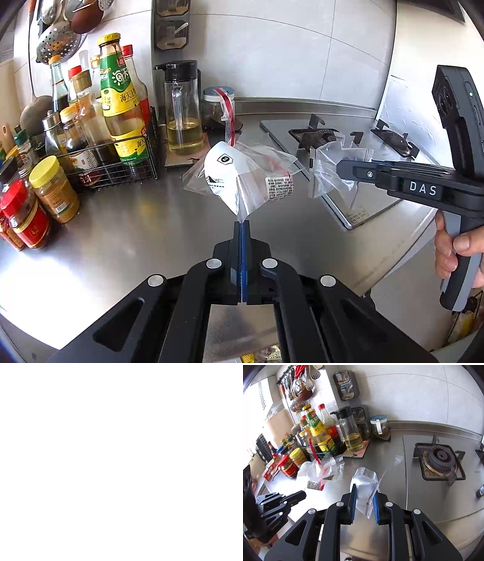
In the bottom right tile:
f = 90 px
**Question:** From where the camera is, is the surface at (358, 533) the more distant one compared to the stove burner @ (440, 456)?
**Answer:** No.

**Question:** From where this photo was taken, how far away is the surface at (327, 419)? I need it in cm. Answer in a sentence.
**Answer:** In this image, the depth of the surface at (327, 419) is roughly 36.8 centimetres.

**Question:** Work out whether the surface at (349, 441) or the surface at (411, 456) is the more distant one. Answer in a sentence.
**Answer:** Of the pair the surface at (349, 441) and the surface at (411, 456), the one farther out is the surface at (349, 441).

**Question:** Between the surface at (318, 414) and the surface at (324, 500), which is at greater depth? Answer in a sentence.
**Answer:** Of the surface at (318, 414) and the surface at (324, 500), the more remote from the camera is the surface at (318, 414).

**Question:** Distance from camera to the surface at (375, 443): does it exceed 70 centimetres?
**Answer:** No.

